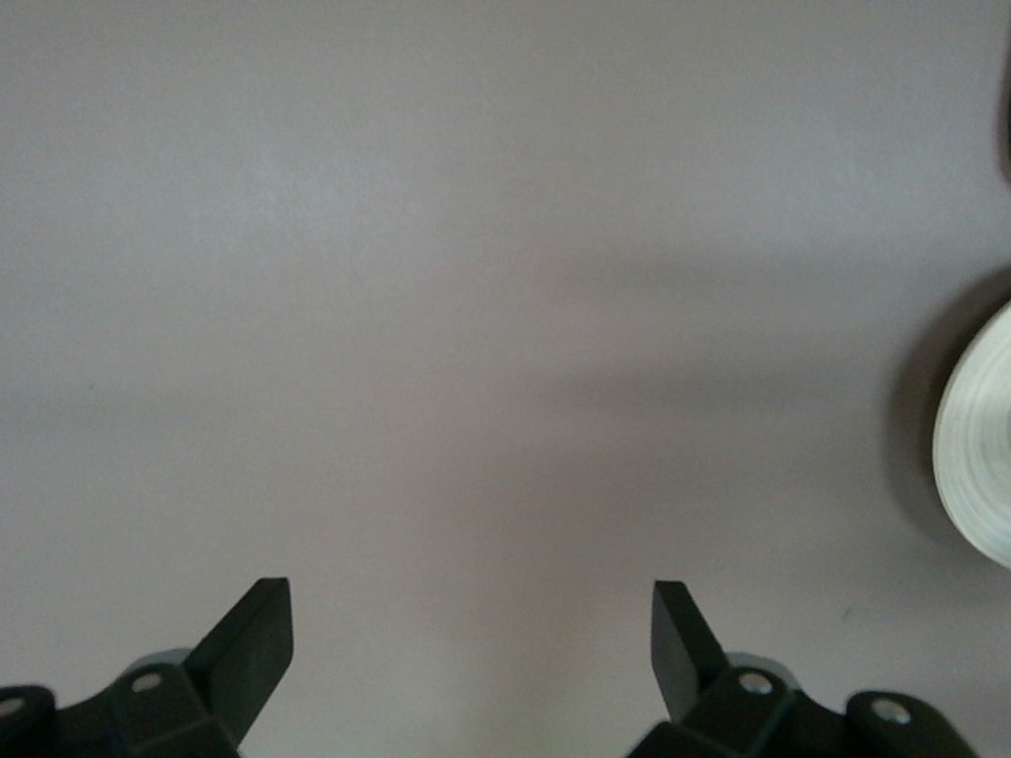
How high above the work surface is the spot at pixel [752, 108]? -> It's 0.0 cm up.
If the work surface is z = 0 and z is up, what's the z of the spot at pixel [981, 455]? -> It's 2.3 cm up.
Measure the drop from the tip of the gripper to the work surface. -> I'd estimate 38.6 cm.
